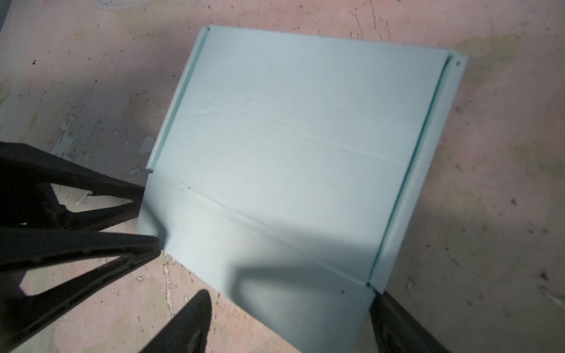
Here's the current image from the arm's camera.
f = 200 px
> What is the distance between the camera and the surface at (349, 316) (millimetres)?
About 84mm.
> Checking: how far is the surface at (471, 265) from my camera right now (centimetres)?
About 10.5cm.
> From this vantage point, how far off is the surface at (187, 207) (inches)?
The depth is 4.7in.
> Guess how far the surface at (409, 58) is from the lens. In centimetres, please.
Roughly 9.1cm from the viewpoint.
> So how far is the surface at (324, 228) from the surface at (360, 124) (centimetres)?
Approximately 4.8cm.
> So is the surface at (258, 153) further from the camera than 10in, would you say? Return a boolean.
false
